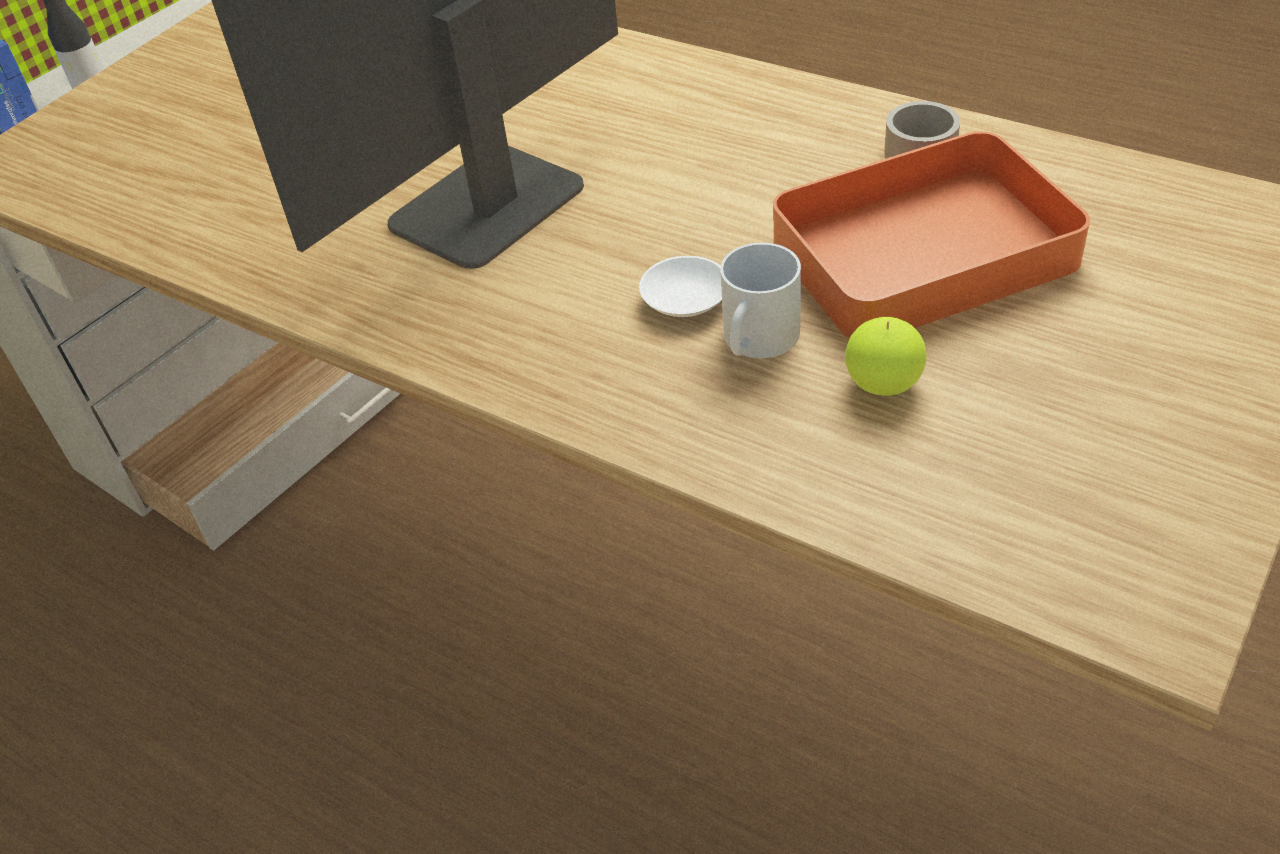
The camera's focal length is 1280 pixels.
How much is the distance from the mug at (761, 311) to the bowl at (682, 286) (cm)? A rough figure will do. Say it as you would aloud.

Seventeen centimetres

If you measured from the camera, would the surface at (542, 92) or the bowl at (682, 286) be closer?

The bowl at (682, 286)

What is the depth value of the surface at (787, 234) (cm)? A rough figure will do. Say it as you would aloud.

One hundred forty-nine centimetres

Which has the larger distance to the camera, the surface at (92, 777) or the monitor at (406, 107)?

The surface at (92, 777)

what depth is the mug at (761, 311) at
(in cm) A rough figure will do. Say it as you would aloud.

One hundred thirty-six centimetres

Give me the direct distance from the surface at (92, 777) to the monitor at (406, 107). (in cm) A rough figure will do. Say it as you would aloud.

One hundred thirty-one centimetres

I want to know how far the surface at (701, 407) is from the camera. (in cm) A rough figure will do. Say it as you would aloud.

One hundred thirty-seven centimetres

